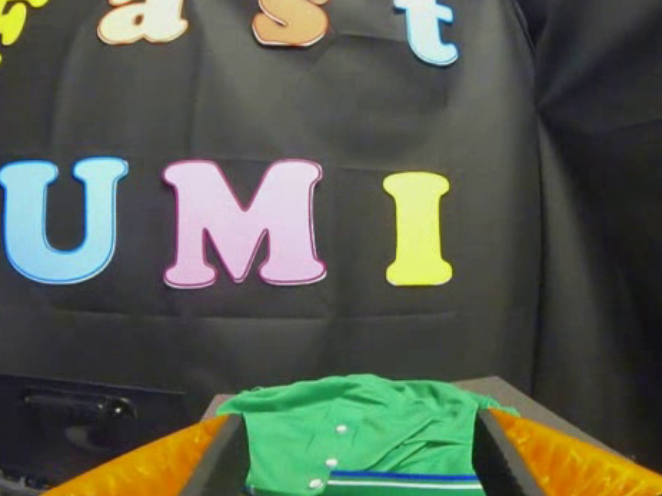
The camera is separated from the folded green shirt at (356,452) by 331mm.
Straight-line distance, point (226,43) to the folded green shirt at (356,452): 1058mm.
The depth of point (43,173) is 899mm.
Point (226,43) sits 1024mm from the camera.
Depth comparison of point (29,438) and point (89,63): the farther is point (89,63).
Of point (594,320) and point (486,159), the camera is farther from point (486,159).
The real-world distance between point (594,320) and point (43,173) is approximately 1265mm.
